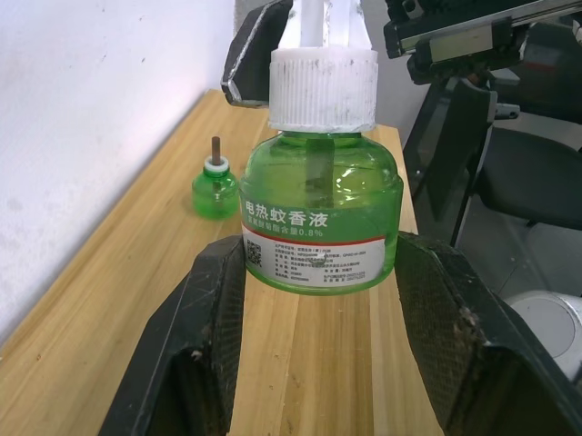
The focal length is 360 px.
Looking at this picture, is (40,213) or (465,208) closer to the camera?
(40,213)

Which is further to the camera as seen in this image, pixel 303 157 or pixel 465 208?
pixel 465 208

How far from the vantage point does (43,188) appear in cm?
24.8

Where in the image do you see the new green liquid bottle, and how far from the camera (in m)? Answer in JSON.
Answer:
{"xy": [318, 223], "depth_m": 0.080}

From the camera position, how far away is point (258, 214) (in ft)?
0.28

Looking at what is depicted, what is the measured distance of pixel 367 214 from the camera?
8.0cm

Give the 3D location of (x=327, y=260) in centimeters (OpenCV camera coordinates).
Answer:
(0.8, 1.0, 8.3)

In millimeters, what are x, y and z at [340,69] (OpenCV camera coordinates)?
(10, -30, 73)

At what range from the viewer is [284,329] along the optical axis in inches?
10.32

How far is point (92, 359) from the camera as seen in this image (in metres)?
0.22

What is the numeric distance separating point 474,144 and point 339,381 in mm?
764

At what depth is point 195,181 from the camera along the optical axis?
0.30m

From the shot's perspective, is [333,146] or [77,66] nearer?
[333,146]

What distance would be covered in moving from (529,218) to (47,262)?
967 mm

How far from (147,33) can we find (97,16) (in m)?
0.07

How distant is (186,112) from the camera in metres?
0.46

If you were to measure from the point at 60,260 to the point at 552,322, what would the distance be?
0.40 m

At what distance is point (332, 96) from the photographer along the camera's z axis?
7.5 cm
